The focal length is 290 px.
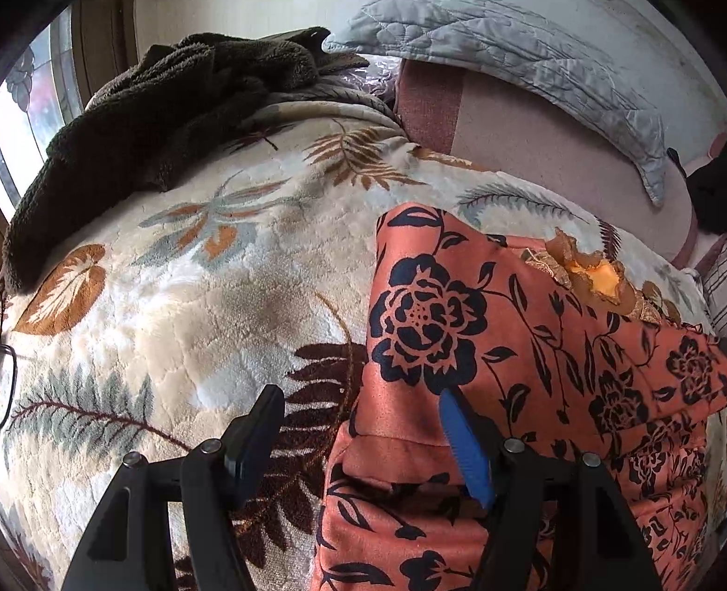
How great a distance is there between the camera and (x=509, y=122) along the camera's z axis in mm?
356

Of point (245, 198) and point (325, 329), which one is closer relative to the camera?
point (325, 329)

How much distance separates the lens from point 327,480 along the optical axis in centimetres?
12.1

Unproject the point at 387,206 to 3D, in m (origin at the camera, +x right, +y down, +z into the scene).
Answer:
(0.024, -0.087, 0.270)

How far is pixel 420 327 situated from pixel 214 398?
0.12 meters

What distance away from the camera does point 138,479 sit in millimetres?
50

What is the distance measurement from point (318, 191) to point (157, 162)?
212 millimetres

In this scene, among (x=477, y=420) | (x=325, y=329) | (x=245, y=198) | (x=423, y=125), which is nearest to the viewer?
(x=477, y=420)

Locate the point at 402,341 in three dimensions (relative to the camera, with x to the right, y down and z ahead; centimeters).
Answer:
(1.9, 2.2, 13.3)

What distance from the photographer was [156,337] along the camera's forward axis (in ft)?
0.47

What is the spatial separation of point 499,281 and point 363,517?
0.15 meters

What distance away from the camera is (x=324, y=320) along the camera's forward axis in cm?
18.4

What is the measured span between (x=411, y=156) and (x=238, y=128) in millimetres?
241

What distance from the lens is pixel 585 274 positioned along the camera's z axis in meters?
0.22

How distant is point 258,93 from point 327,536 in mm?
501

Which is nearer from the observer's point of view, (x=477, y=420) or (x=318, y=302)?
(x=477, y=420)

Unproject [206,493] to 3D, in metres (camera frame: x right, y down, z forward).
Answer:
(-0.039, 0.048, 0.051)

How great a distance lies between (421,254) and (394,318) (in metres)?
0.04

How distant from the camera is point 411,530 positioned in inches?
3.81

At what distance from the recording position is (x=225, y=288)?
6.43 inches

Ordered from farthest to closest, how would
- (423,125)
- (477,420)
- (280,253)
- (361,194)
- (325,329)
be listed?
1. (423,125)
2. (361,194)
3. (280,253)
4. (325,329)
5. (477,420)

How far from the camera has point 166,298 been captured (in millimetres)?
157

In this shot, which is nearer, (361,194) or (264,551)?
(264,551)
